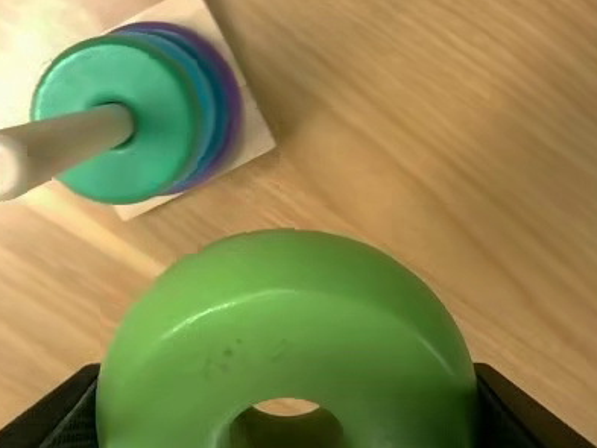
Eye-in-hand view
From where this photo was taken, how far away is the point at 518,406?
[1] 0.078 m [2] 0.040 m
1
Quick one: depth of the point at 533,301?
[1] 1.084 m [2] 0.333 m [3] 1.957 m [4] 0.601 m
2
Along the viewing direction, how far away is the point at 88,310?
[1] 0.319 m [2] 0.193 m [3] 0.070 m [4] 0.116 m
1
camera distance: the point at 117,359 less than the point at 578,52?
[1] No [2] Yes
2
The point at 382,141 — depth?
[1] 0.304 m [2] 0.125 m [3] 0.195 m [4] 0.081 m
1
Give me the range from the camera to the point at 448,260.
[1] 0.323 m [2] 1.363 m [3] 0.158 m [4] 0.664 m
1
